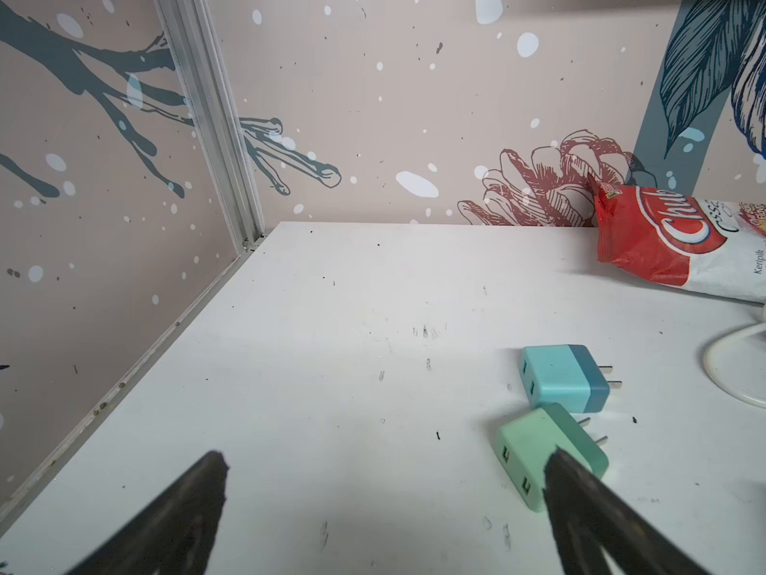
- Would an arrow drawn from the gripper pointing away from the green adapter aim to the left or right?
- left
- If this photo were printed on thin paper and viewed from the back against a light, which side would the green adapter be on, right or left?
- left
